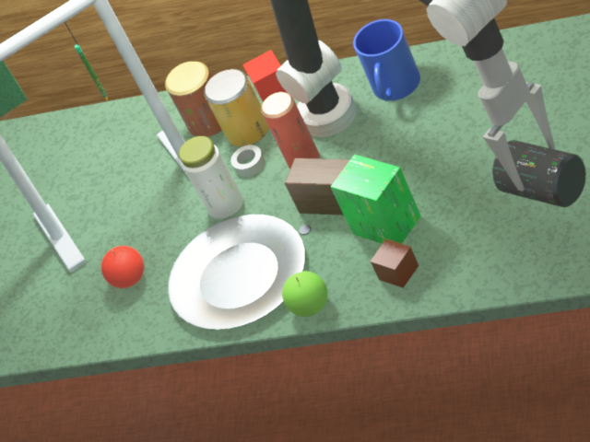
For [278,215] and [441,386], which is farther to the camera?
[441,386]

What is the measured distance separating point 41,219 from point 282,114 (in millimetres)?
432

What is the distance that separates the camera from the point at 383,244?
2.735 metres

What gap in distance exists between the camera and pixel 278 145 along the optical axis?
2.913 meters

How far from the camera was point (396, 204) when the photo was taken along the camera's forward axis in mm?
2747

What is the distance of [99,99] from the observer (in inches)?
138.76

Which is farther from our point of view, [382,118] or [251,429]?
[251,429]

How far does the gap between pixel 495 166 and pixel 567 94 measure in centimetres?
33.3

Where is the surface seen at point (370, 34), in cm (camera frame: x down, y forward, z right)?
(-29.4, 297.9, 11.8)

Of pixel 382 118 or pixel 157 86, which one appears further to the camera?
pixel 157 86

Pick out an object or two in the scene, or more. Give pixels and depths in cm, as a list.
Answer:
- plate (235,271): 285.4 cm

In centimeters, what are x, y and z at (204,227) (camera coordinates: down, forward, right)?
(1.1, 294.1, -14.1)

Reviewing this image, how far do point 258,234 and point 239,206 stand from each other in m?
0.074

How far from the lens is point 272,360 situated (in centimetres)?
381.4

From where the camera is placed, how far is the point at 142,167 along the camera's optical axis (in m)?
3.079

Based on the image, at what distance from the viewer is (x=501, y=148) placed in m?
2.498

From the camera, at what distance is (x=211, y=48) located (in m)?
3.398

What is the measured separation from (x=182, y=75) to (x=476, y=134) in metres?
0.490
